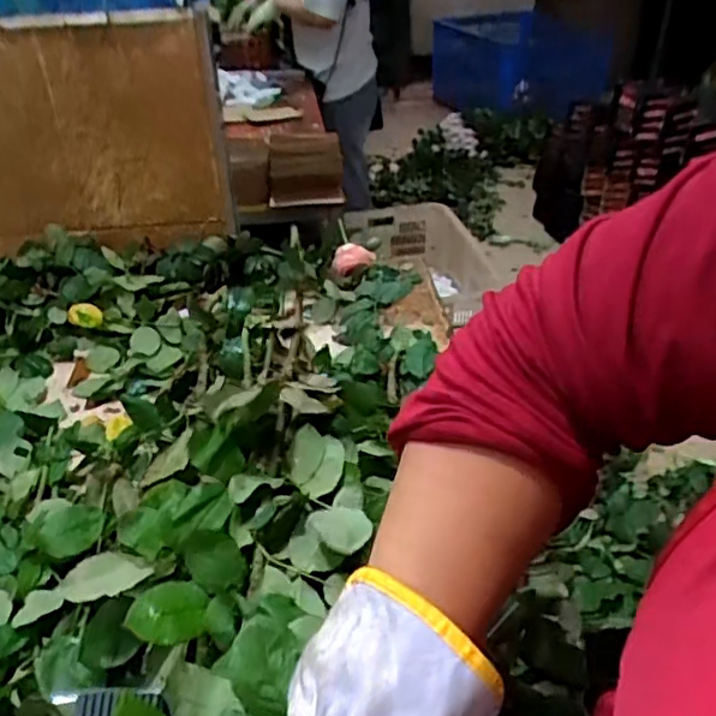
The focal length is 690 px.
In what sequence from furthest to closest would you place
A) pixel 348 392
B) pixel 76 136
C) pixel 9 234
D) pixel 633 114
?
pixel 633 114
pixel 9 234
pixel 76 136
pixel 348 392

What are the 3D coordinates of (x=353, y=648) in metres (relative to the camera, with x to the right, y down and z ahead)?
(-0.002, 0.122, 0.289)

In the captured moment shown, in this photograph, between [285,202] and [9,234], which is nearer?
[9,234]

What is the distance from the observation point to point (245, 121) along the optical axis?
1555 mm

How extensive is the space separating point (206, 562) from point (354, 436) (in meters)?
0.17

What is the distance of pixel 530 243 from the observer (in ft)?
8.39

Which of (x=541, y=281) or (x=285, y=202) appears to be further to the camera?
(x=285, y=202)

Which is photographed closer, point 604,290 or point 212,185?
point 604,290

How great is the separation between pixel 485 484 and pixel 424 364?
1.436 feet

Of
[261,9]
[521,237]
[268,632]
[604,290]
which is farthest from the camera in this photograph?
[521,237]

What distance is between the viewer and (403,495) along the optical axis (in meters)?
0.32

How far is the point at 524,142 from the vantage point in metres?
2.64

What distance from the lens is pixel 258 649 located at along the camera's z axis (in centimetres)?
35.7

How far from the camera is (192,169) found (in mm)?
962

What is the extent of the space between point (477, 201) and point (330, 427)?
220.1 cm

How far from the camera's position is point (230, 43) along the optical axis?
6.134 feet

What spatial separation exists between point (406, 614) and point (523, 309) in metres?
0.15

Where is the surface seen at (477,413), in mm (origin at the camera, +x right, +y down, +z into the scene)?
(54, 25, 310)

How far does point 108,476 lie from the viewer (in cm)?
62.9

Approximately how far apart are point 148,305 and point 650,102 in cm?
163.9

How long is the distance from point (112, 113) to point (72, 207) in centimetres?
16.6

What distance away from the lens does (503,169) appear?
266.8 cm

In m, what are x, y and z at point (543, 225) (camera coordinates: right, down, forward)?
(0.685, -0.490, 2.528)
